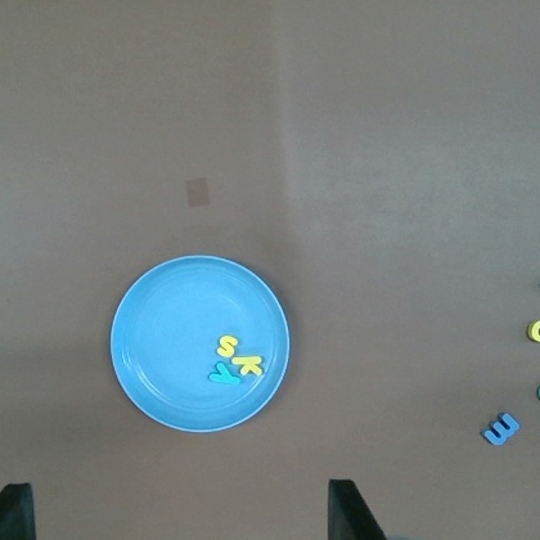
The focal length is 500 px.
TCP approach offset of the blue plate at x=172, y=374 ... 40.2 centimetres
the blue plate at x=172, y=374 side relative to gripper (left/right) ... Left
